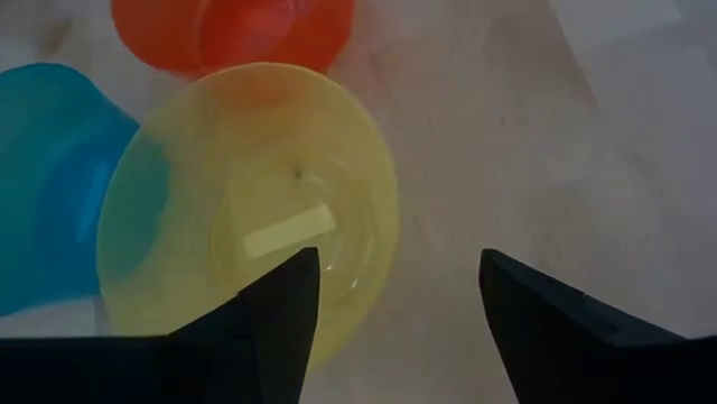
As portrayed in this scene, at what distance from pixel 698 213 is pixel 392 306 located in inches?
4.90

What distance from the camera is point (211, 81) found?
167 mm

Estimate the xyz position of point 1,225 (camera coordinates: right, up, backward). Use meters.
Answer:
(-0.195, -0.011, -0.197)

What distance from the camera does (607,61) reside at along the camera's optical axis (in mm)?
160

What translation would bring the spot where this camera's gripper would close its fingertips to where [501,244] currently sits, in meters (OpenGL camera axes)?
(0.049, 0.002, -0.045)

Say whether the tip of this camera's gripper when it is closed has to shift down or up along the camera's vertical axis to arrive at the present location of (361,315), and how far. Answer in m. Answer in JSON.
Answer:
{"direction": "down", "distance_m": 0.031}

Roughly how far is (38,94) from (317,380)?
220 mm

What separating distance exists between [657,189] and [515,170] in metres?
0.05

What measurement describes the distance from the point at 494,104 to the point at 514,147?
23 mm

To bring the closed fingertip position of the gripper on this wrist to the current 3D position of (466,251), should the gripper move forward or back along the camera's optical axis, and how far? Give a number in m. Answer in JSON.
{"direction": "forward", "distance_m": 0.047}

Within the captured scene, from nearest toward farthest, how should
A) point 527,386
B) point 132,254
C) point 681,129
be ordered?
point 527,386 < point 681,129 < point 132,254

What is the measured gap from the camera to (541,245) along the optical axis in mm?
150

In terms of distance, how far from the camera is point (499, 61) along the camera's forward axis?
0.568 ft

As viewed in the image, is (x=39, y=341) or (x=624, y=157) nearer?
(x=39, y=341)

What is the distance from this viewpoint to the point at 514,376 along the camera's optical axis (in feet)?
0.27

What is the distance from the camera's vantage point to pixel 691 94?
0.15 meters

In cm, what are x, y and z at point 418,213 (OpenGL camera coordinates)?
(2.6, -0.4, -16.6)

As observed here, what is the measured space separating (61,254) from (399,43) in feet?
0.71

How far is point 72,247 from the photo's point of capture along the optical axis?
0.668ft

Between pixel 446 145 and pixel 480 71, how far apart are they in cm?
4.0

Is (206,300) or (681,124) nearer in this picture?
(681,124)

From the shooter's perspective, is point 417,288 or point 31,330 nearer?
point 417,288

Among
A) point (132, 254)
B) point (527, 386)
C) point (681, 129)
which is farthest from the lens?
point (132, 254)

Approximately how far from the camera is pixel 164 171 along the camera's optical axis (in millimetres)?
179

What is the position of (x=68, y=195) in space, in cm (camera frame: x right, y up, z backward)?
(-17.6, 0.5, -21.8)

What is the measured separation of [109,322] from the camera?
0.19 metres

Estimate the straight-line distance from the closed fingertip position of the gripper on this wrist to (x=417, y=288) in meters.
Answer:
0.05
